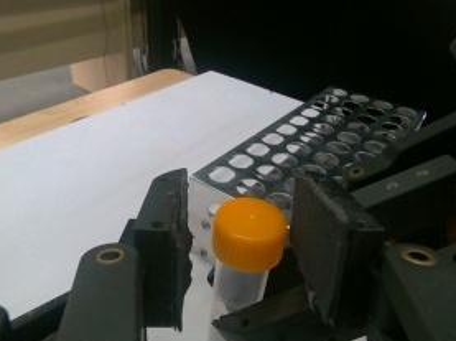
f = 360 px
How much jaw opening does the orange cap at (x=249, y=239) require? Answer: 20 mm or so.
